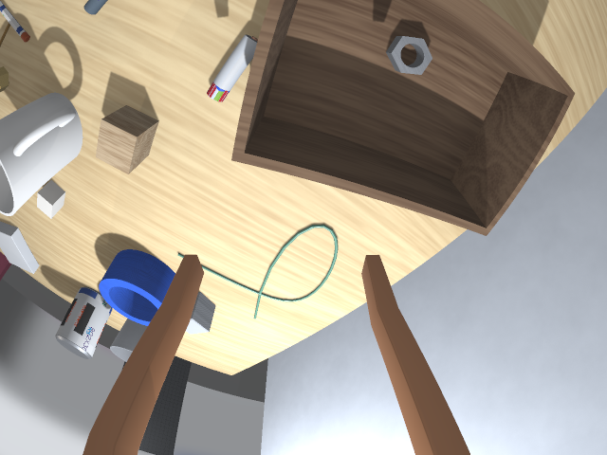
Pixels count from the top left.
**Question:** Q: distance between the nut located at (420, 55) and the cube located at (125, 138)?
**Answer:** 8.5 inches

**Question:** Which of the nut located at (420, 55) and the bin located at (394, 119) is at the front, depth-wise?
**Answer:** the nut

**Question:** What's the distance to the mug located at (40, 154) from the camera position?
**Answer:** 5.2 inches

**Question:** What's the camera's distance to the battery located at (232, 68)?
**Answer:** 5.8 inches

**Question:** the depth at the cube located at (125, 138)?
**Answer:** 6.1 inches

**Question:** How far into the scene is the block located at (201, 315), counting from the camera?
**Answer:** 12.2 inches

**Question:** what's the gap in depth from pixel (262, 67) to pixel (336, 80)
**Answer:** 2.4 inches

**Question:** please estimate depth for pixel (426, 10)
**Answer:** 4.5 inches

